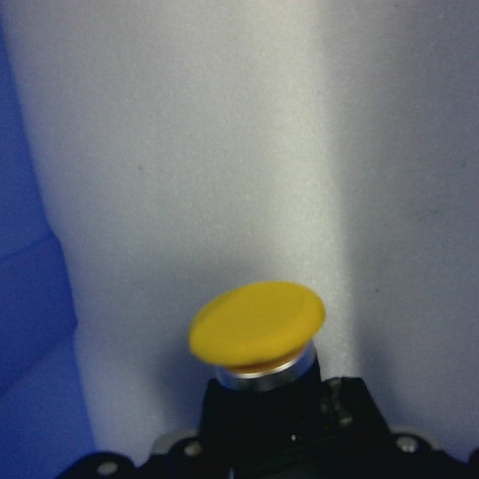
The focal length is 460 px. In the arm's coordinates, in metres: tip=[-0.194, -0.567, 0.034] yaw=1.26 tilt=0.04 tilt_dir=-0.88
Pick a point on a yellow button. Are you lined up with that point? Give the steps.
Yellow button: pixel (256, 323)
Spot straight below the gripper: (285, 406)
Offset right in the picture ≈ -0.009 m
Offset up in the picture ≈ 0.037 m
Picture right, in the arm's axes = (cos(yaw), sin(yaw)) = (cos(1.26), sin(1.26)) = (0.306, 0.952)
Picture up, in the arm's axes = (-sin(yaw), cos(yaw)) = (-0.952, 0.306)
Move = offset right * picture right + offset up * picture up = -0.009 * (0.306, 0.952) + 0.037 * (-0.952, 0.306) = (-0.038, 0.003) m
Target = tip + move = (-0.194, -0.567) + (-0.038, 0.003) = (-0.232, -0.564) m
Distance to move = sqrt((-0.038)^2 + 0.003^2) = 0.038 m
Lined up (within 0.02 m)? 0.038 >= 0.02, so no
